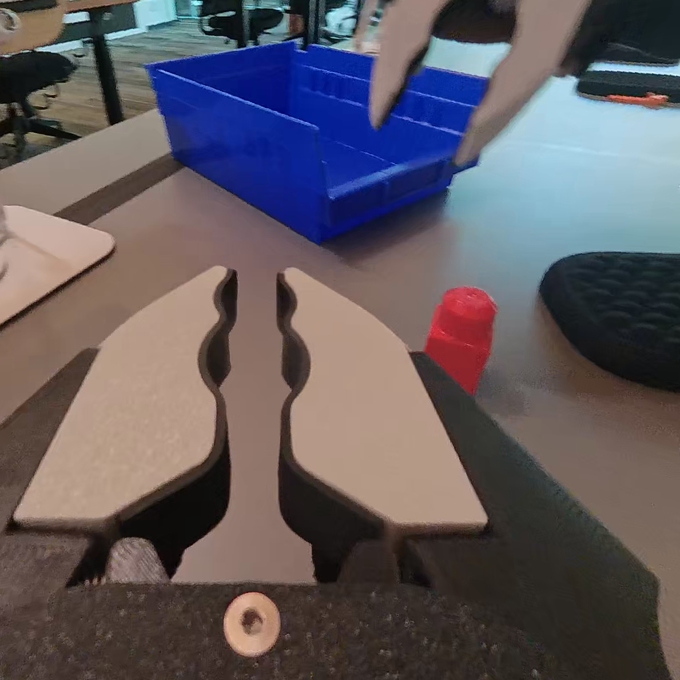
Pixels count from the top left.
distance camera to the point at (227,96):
37cm
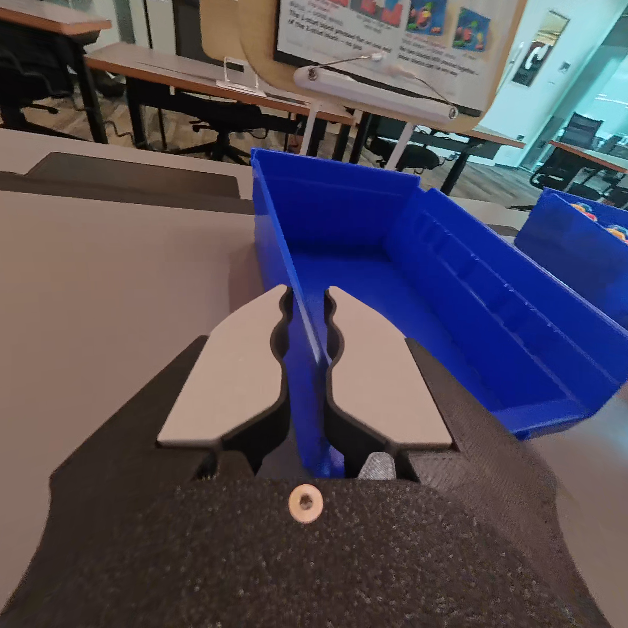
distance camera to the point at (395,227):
38cm
